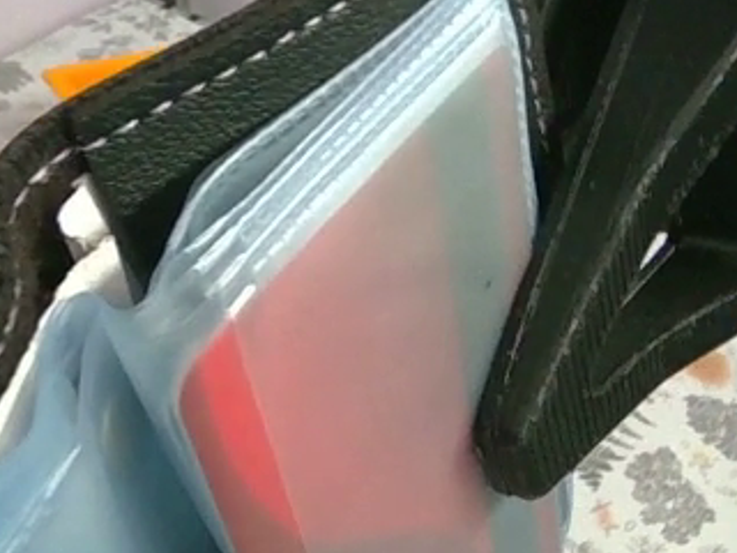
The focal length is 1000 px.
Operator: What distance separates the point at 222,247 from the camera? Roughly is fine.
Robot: 8 cm.
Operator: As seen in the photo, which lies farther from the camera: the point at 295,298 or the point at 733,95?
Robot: That would be the point at 733,95.
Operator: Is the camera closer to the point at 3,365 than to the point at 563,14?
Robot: yes
